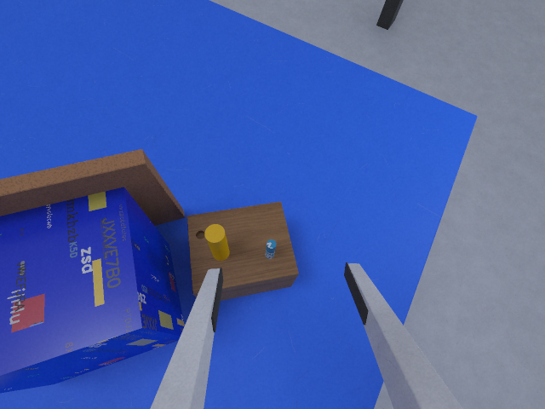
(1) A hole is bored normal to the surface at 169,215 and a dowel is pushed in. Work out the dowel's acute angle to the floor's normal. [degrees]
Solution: 78°
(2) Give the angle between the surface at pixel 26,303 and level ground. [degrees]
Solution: 0°
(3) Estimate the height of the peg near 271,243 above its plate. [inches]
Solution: 1.2 in
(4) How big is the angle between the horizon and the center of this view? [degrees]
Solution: 62°
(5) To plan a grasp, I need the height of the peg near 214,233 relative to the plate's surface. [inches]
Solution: 1.8 in
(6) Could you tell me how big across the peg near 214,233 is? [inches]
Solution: 0.6 in
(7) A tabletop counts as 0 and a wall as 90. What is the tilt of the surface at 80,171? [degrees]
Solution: 13°
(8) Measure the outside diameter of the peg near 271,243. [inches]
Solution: 0.3 in
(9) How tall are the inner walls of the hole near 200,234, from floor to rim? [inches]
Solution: 0.2 in
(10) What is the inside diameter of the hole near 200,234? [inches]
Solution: 0.3 in
